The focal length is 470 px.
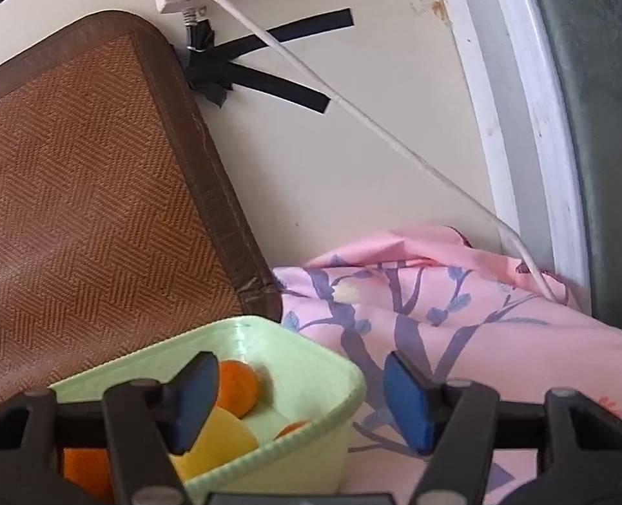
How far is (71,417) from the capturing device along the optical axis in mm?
81

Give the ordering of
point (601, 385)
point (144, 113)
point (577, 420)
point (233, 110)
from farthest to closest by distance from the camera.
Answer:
point (233, 110) → point (144, 113) → point (601, 385) → point (577, 420)

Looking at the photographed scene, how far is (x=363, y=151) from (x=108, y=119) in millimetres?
244

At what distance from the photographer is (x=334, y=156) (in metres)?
0.46

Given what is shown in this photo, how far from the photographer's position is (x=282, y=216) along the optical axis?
0.46 m

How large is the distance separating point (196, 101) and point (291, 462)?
35.3 centimetres

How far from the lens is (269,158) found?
449mm

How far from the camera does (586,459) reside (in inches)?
2.41

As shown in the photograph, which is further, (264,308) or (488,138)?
(488,138)

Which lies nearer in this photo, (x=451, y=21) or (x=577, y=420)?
(x=577, y=420)

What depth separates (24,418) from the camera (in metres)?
0.07

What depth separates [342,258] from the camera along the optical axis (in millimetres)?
451

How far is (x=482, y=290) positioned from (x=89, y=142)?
0.36 metres

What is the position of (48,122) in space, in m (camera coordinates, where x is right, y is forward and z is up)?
(-0.242, 0.385, 0.120)

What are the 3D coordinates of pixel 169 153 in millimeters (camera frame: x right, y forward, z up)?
(-125, 407, 87)

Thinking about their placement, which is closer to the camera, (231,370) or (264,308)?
(231,370)

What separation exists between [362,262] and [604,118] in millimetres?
251

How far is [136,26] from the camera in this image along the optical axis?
1.270 ft

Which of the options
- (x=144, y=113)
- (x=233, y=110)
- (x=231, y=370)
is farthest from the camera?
(x=233, y=110)

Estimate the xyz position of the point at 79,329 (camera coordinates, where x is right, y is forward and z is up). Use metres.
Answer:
(-0.222, 0.422, -0.075)

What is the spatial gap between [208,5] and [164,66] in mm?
76

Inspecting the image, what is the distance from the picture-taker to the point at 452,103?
468 millimetres

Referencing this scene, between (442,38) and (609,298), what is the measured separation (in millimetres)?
306
